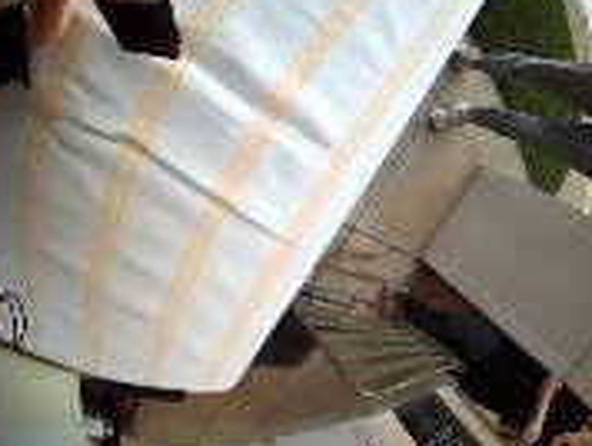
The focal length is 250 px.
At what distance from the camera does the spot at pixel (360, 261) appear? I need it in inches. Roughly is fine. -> About 55 inches from the camera.
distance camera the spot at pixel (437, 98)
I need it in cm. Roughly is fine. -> 100 centimetres.
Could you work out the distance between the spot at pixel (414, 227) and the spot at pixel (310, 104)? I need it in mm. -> Looks like 1457 millimetres.
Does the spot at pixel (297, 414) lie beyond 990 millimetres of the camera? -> Yes
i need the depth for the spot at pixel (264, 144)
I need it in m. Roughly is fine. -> It's roughly 0.16 metres from the lens.
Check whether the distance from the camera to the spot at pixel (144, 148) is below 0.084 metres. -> No
